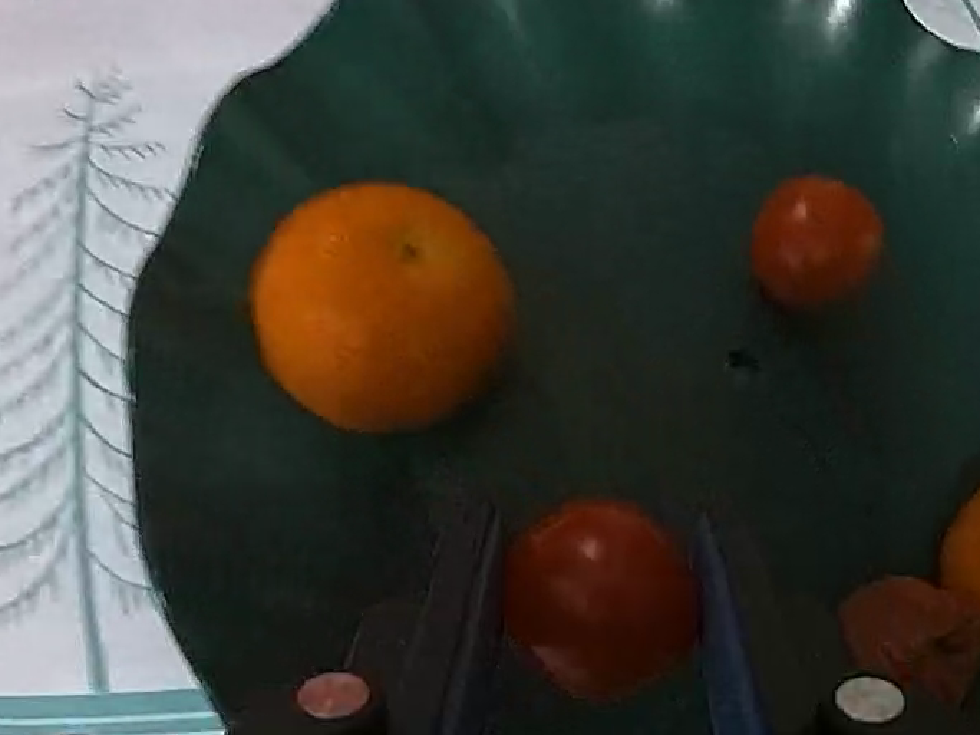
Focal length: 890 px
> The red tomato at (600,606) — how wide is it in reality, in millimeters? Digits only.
25
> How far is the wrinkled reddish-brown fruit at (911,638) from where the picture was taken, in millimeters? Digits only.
143
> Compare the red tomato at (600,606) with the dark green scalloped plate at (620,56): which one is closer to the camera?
red tomato
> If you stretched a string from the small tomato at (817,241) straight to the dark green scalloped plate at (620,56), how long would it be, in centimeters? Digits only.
7.1
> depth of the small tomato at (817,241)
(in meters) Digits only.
0.177
